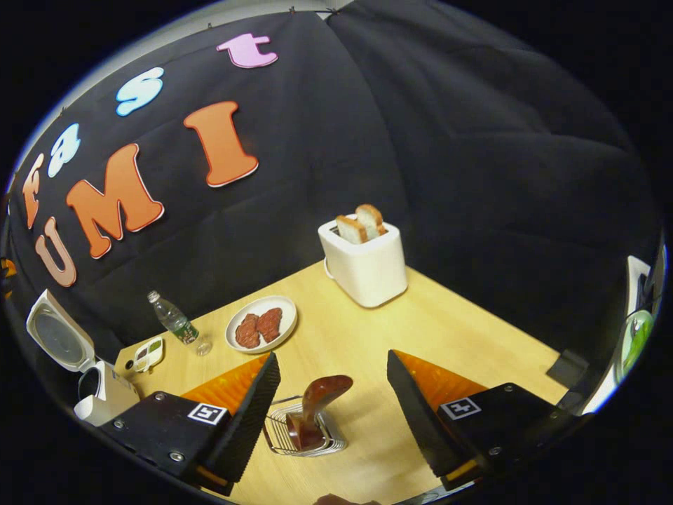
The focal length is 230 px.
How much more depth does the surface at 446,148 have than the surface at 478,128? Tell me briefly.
Around 11.9 centimetres, I think.
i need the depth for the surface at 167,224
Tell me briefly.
Its depth is about 52.3 centimetres.
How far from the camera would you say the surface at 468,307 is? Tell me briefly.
Estimated at 35.2 centimetres.
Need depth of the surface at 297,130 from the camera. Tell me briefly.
Roughly 57.6 centimetres from the viewpoint.
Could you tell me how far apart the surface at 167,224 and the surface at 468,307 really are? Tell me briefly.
Approximately 79.5 centimetres.
